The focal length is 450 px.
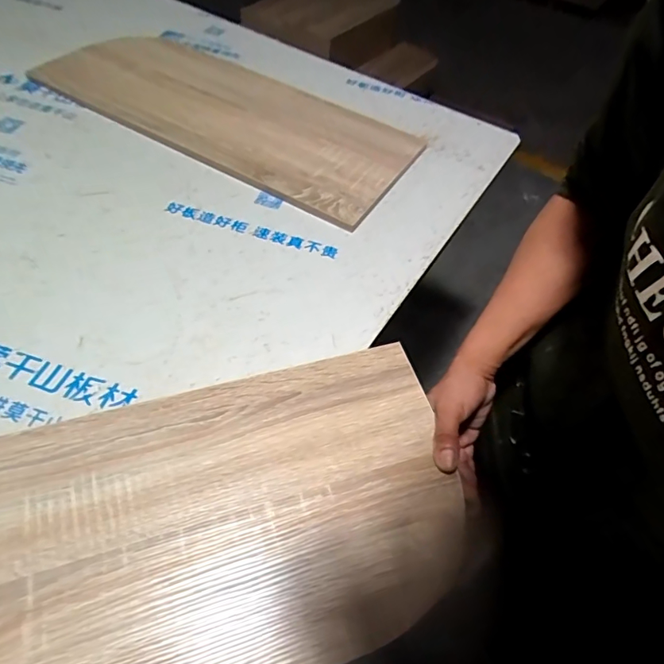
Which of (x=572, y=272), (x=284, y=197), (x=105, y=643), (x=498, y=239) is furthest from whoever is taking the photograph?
(x=498, y=239)

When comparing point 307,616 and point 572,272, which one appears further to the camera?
point 572,272

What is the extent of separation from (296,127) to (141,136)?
0.23 m

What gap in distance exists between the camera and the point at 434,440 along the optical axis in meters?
0.39

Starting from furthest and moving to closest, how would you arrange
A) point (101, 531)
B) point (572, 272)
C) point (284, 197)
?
point (284, 197) > point (572, 272) > point (101, 531)

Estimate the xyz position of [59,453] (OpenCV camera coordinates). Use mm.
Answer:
(-225, 100, 370)

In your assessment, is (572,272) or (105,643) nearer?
(105,643)

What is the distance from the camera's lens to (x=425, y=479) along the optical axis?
0.38m

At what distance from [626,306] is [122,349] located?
1.392 ft

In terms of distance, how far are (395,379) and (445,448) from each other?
0.272ft

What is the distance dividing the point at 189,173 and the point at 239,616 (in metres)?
0.53

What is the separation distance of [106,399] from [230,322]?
139 mm

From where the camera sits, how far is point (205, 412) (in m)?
0.40

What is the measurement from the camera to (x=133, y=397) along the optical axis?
41.6 centimetres

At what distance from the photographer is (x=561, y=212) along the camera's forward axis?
38.9 centimetres

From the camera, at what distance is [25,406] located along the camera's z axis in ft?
1.32

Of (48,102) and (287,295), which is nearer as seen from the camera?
(287,295)

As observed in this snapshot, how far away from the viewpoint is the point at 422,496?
1.223 ft

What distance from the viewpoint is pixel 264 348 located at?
46.2 cm

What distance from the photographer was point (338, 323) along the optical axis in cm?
48.6

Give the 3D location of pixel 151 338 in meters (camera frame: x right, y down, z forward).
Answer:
(-0.184, 0.007, 0.456)

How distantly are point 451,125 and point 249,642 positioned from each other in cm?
76.4

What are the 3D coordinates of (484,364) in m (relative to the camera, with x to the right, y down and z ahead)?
(0.145, 0.031, 0.426)
